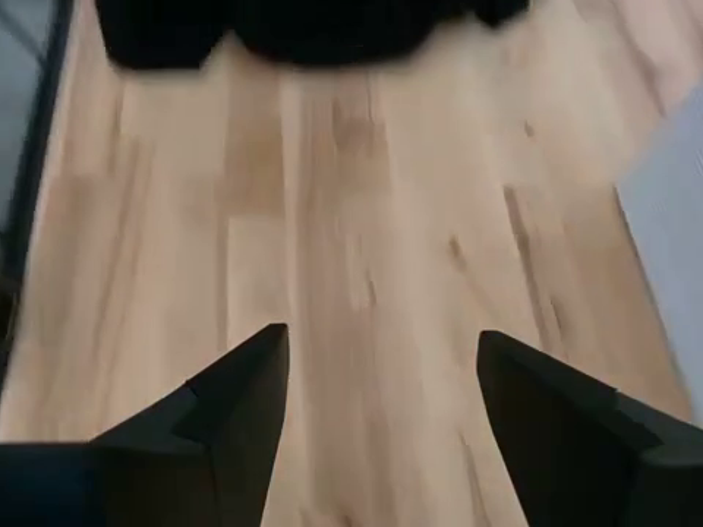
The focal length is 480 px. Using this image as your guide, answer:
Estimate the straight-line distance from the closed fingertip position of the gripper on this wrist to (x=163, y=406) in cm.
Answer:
5.5

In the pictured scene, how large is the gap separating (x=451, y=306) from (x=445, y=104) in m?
0.19

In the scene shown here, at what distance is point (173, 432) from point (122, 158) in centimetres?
36.7

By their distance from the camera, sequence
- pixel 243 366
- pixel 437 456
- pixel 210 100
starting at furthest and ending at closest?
pixel 210 100, pixel 437 456, pixel 243 366

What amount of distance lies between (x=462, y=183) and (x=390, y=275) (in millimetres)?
106

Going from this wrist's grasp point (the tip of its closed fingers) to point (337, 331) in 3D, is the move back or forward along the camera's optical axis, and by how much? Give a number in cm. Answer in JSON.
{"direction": "forward", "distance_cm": 22.3}

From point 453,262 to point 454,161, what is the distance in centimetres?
9.5

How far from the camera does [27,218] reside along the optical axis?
1.125ft

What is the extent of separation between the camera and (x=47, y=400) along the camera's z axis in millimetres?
294

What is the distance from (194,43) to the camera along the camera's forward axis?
1.364 ft

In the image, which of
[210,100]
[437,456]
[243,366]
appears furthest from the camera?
[210,100]

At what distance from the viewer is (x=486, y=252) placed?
1.216 feet

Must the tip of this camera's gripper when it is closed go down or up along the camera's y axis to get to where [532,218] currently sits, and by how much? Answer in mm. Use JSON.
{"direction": "up", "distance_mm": 55}

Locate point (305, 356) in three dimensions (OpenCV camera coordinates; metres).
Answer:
(-0.032, 0.063, 0.323)

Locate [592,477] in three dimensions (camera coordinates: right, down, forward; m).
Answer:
(0.034, 0.030, 0.067)

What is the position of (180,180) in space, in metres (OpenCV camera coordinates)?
(-0.134, -0.065, 0.369)

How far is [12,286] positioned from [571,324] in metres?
0.39

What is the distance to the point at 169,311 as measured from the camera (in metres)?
0.33

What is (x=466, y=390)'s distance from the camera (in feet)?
1.06

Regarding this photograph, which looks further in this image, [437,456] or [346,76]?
[346,76]

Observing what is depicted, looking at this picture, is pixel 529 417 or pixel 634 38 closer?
pixel 529 417

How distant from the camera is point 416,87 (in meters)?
0.43

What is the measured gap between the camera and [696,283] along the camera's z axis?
307 millimetres

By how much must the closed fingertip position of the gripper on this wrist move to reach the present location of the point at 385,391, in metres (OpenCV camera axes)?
(0.015, 0.067, 0.210)

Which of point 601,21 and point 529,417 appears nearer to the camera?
point 529,417

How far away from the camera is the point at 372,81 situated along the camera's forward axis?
0.43 metres

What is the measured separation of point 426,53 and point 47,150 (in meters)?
0.34
